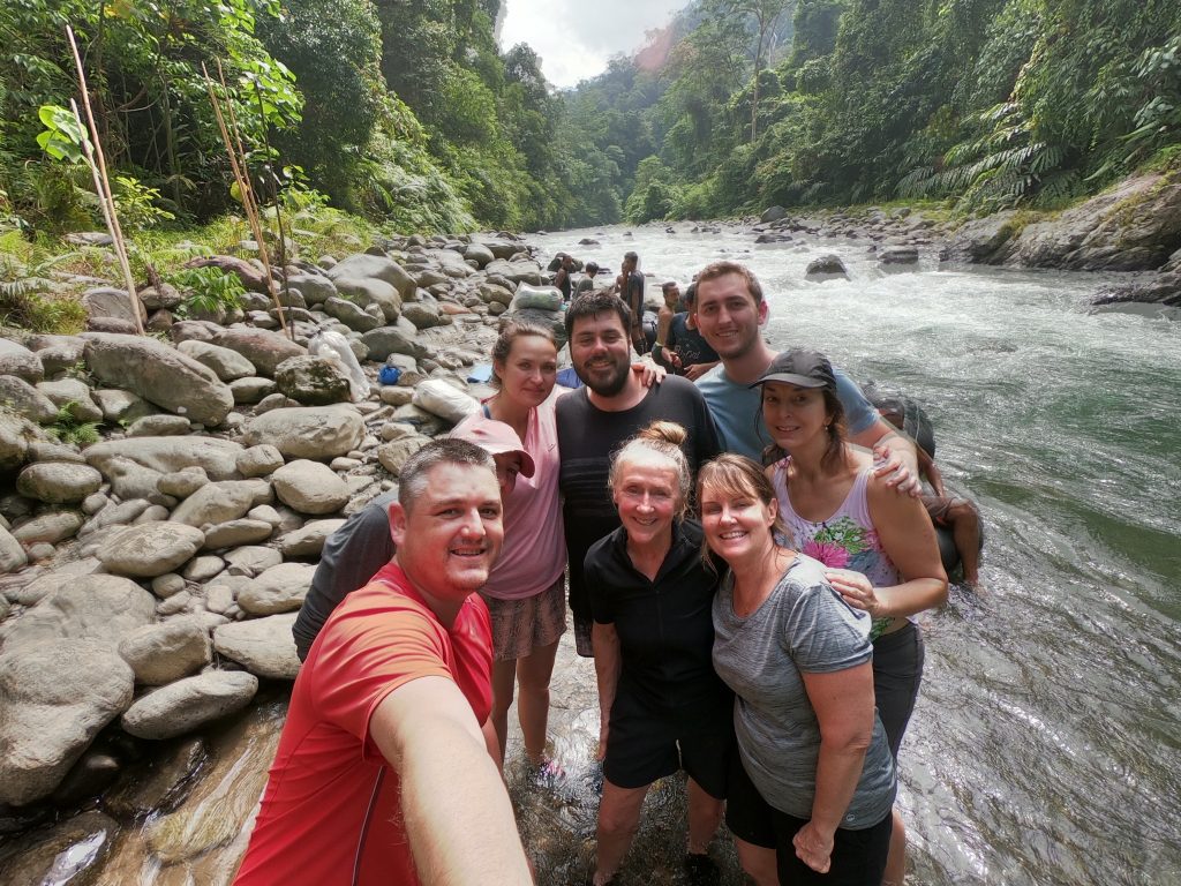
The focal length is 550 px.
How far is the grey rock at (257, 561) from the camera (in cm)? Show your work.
Edges: (231, 572), (277, 549)
Actual span ≈ 34.4 cm
Span in pixels = sqrt((277 - 231)^2 + (572 - 549)^2) = 51 px
Distance from the camera = focal length * actual span / span in pixels = 550 * 34.4 / 51 = 371.0 cm
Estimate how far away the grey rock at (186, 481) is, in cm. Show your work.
Edges: (160, 493), (205, 470)
Actual span ≈ 36.6 cm
Span in pixels = sqrt((205 - 160)^2 + (493 - 470)^2) = 51 px
Distance from the camera = focal length * actual span / span in pixels = 550 * 36.6 / 51 = 394.7 cm
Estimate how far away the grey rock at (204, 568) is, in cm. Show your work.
Edges: (184, 577), (222, 558)
Actual span ≈ 27.2 cm
Span in pixels = sqrt((222 - 184)^2 + (577 - 558)^2) = 42 px
Distance from the camera = focal length * actual span / span in pixels = 550 * 27.2 / 42 = 356.2 cm
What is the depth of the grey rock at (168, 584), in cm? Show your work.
Edges: (152, 591), (184, 578)
Actual span ≈ 21.2 cm
Span in pixels = sqrt((184 - 152)^2 + (591 - 578)^2) = 35 px
Distance from the camera = focal length * actual span / span in pixels = 550 * 21.2 / 35 = 333.1 cm
